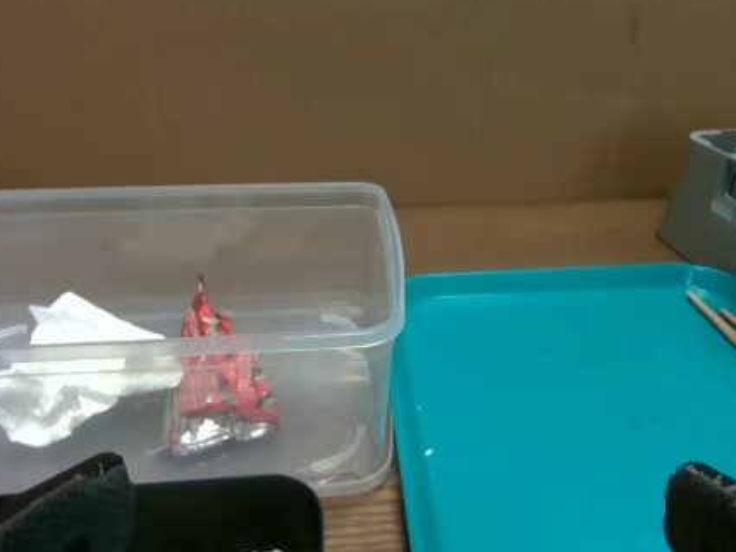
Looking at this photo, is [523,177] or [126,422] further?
[523,177]

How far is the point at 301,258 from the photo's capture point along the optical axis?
0.409m

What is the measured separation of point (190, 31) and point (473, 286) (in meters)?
0.351

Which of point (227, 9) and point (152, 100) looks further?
point (152, 100)

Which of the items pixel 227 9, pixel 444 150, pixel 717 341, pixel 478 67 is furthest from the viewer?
pixel 444 150

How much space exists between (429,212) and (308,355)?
1.309ft

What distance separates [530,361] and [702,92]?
0.410m

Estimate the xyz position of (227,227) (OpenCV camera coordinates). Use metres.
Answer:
(-0.097, -0.033, 0.396)

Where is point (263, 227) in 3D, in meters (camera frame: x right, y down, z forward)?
(-0.072, -0.033, 0.396)

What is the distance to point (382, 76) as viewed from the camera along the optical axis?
1.818ft

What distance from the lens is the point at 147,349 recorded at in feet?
0.766

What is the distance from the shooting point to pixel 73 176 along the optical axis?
1.953 feet

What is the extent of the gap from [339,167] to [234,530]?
16.37 inches

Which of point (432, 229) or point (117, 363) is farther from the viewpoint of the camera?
point (432, 229)

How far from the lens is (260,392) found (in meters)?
0.261

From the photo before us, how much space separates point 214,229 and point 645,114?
1.548 ft

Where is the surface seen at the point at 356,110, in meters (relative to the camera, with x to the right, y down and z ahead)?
(-0.010, -0.167, 0.570)

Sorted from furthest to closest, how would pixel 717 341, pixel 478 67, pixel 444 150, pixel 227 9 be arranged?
pixel 444 150, pixel 478 67, pixel 227 9, pixel 717 341

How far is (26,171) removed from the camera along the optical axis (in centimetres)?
59.1

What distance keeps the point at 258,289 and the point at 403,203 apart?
0.250m

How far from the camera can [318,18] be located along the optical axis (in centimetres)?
52.5

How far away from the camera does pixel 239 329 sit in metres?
0.414

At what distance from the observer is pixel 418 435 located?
1.048 feet
